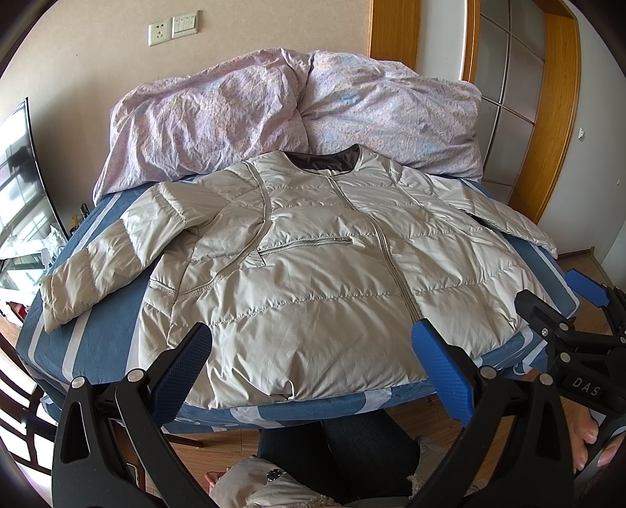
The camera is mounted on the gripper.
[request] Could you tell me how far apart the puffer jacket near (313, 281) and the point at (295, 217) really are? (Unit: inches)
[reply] 4.8in
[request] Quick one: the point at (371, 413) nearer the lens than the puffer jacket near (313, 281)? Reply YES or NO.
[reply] NO
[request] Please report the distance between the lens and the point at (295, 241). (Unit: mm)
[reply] 309mm
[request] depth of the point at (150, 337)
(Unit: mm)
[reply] 200mm
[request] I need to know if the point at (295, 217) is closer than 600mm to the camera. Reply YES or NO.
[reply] YES
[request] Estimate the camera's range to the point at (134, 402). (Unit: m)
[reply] 0.047m
